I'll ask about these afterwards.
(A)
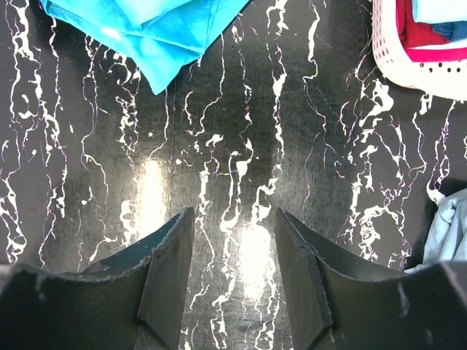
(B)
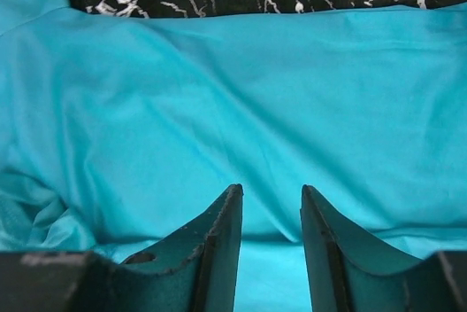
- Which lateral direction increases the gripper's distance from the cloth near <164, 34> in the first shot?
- right
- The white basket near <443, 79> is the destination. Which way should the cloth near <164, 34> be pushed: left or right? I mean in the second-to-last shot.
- right
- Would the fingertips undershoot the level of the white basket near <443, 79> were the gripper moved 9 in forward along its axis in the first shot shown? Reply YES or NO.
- NO
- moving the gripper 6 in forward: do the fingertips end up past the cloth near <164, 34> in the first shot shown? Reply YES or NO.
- NO
